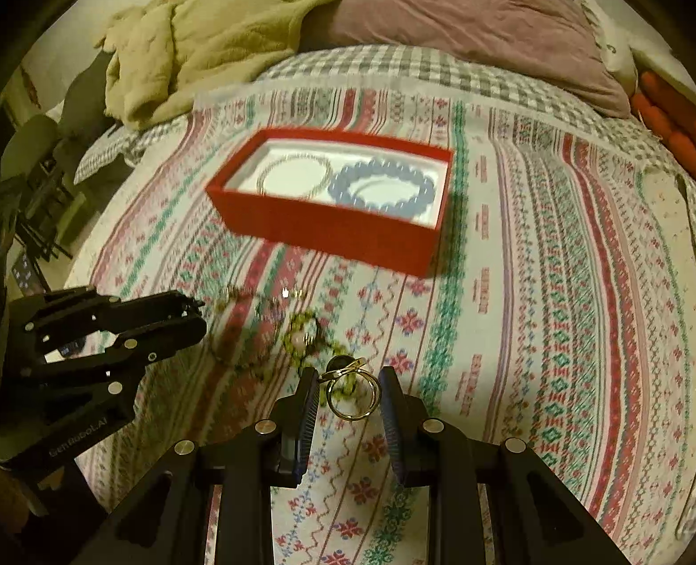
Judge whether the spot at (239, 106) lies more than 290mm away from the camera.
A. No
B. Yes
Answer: B
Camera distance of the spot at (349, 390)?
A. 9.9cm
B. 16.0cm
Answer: B
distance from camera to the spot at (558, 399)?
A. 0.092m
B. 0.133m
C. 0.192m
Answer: B
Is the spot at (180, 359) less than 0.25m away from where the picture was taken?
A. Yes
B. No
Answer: A
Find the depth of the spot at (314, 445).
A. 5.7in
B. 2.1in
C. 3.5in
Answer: A
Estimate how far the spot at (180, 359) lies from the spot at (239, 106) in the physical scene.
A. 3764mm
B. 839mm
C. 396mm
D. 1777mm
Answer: C
